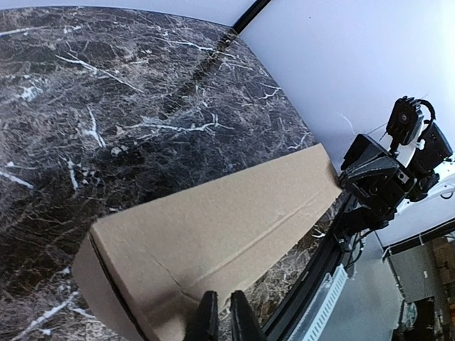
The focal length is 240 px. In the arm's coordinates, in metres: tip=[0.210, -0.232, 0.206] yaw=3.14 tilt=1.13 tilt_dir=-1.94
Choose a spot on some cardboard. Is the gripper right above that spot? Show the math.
Cardboard: pixel (149, 258)
Where the gripper would land: (119, 302)
Error right in the image ≈ -0.031 m (as if seen from straight overhead; perspective puts the point's pixel right of the landing spot)
Error up in the image ≈ 0.016 m
Image right, in the arm's axes = (cos(yaw), sin(yaw)) = (cos(3.14), sin(3.14)) = (-1.000, 0.002)
Image up, in the arm's axes = (-sin(yaw), cos(yaw)) = (-0.002, -1.000)
Move = error right * image right + error up * image up = -0.031 * (-1.000, 0.002) + 0.016 * (-0.002, -1.000) = (0.031, -0.016) m
Target = tip + move = (0.210, -0.232) + (0.031, -0.016) = (0.241, -0.248) m
Length of the move = sqrt(0.031^2 + (-0.016)^2) = 0.035 m
Lined up (within 0.02 m)? 0.035 >= 0.02, so no
